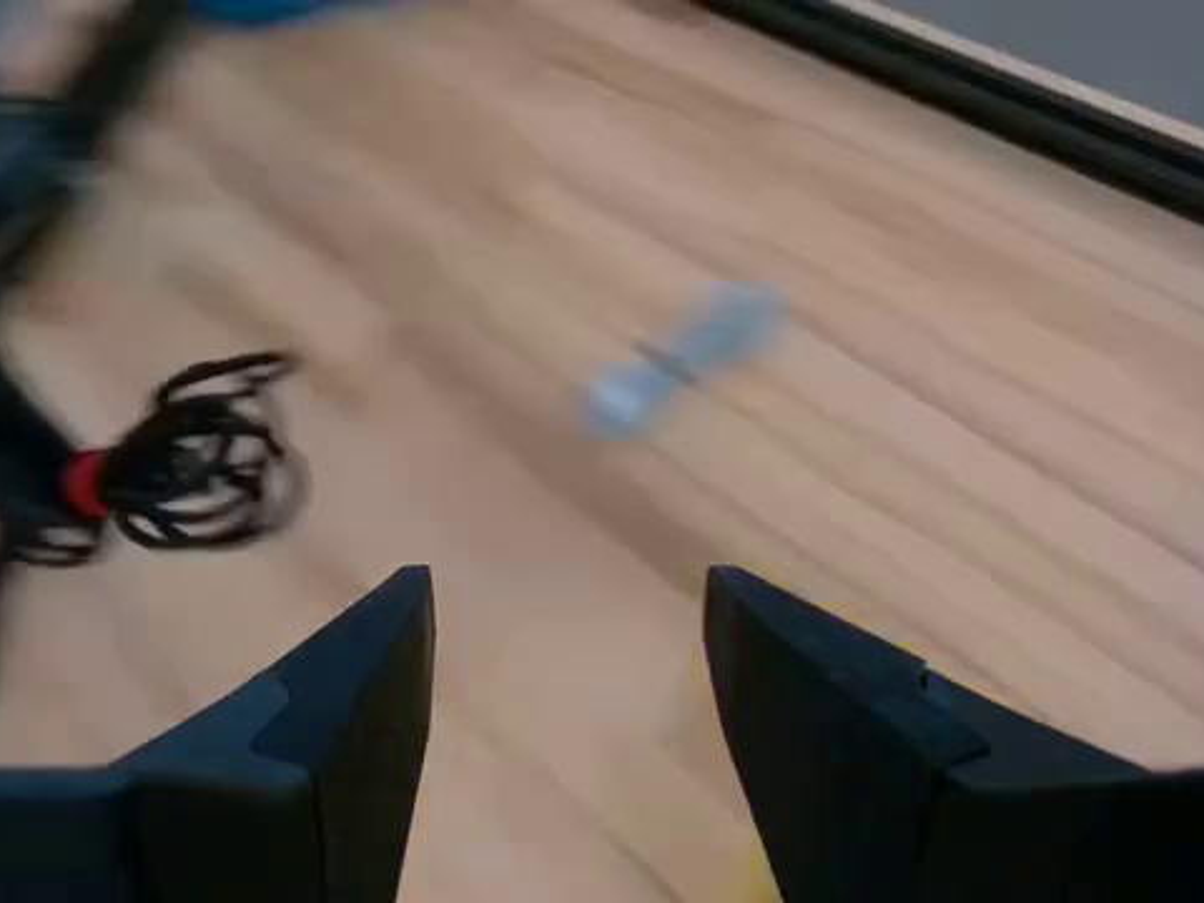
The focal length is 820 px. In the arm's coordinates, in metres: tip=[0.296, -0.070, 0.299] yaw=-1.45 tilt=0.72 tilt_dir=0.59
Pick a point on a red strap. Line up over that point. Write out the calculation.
Red strap: at (84, 467)
Spot straight below the gripper: (764, 659)
Offset right in the image ≈ -0.200 m
Offset up in the image ≈ 0.060 m
Image right, in the arm's axes = (cos(yaw), sin(yaw)) = (cos(-1.45), sin(-1.45)) = (0.121, -0.993)
Image up, in the arm's axes = (-sin(yaw), cos(yaw)) = (0.993, 0.121)
Move = offset right × image right + offset up × image up = -0.200 × (0.121, -0.993) + 0.060 × (0.993, 0.121) = (0.035, 0.206) m
Target = tip + move = (0.296, -0.070) + (0.035, 0.206) = (0.331, 0.136) m
Length of the move = √(0.035² + 0.206²) = 0.209 m
Already lined up (within 0.02 m)? 0.209 ≥ 0.02, so no
